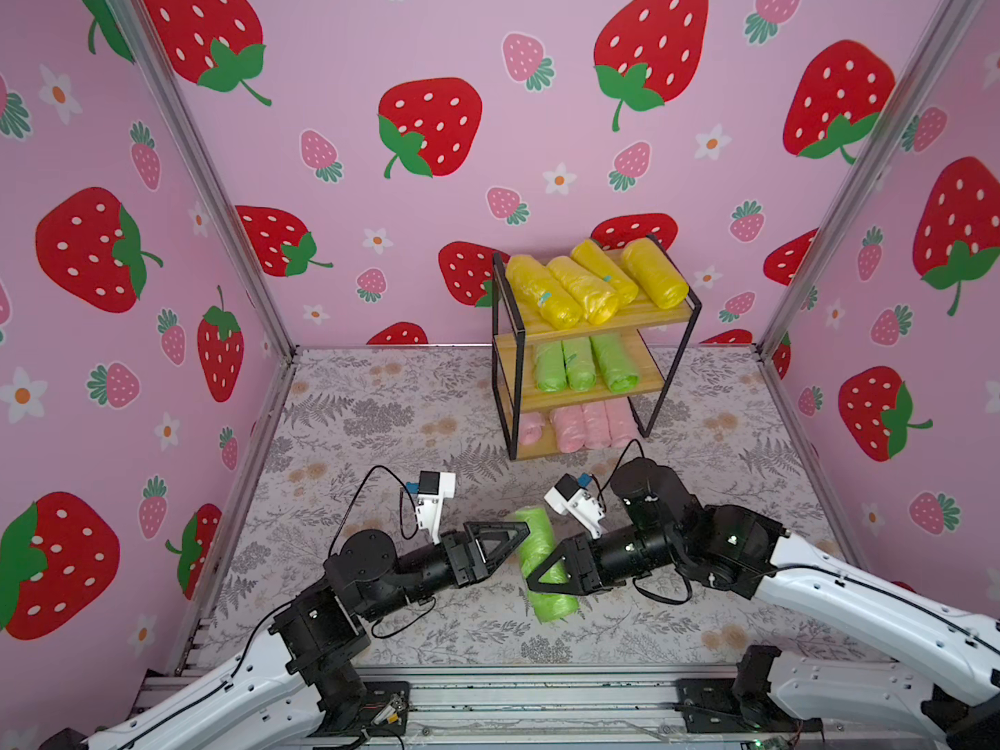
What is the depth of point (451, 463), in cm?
102.9
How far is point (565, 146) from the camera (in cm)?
90.7
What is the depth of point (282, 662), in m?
0.507
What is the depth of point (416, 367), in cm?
119.9
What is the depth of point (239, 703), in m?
0.485
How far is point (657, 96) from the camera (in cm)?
84.4
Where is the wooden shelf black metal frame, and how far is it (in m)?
(588, 389), 0.914 m
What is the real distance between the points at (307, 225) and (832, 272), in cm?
108.9
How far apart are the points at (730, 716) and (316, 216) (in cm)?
111.0
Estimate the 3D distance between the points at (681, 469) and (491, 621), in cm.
47.7
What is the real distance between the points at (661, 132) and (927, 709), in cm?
87.4
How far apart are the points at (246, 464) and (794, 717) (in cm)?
104.9
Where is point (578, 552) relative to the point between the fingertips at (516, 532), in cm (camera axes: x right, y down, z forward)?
7.2, 1.1, -4.6
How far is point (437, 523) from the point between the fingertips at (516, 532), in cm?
10.6
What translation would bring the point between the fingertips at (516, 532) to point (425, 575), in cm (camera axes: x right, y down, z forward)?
-10.8, 3.2, -6.5
